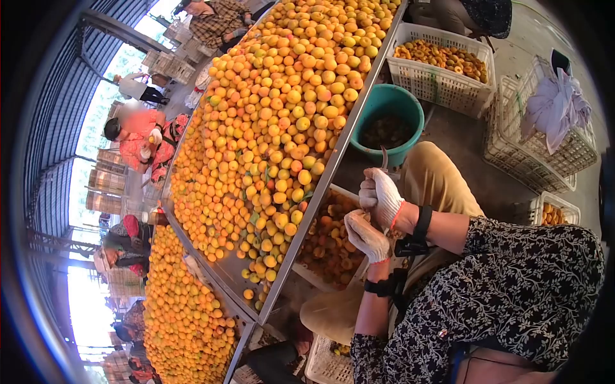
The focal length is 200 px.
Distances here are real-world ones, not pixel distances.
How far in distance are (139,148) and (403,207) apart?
1507mm

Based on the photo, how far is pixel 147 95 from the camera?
2933 millimetres

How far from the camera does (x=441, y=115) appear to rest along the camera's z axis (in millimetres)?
774

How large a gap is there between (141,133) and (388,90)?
156.6cm

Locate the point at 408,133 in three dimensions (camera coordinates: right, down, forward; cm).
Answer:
(39.5, -26.9, 74.2)

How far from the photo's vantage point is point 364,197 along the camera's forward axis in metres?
0.388

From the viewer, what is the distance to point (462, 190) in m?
0.352

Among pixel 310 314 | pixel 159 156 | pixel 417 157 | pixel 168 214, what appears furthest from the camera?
pixel 159 156

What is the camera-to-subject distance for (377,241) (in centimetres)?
35.8

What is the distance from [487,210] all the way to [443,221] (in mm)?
661

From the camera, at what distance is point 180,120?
1015 mm

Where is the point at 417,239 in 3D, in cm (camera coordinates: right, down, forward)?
(19.5, 8.3, 33.5)

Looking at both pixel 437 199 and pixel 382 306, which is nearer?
pixel 382 306

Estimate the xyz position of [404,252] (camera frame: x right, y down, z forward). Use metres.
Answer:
(0.172, 0.109, 0.346)

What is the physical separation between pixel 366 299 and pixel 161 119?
153.1cm

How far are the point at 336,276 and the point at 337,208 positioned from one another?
0.813ft

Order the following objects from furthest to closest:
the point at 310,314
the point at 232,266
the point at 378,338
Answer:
the point at 232,266 > the point at 310,314 > the point at 378,338

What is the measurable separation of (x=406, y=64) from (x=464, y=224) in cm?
73.1

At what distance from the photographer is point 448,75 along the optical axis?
55.2 cm

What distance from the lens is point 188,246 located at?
2.402 feet

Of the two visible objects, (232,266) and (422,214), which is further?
(232,266)

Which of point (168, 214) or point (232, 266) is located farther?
point (168, 214)

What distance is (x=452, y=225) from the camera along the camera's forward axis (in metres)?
0.297
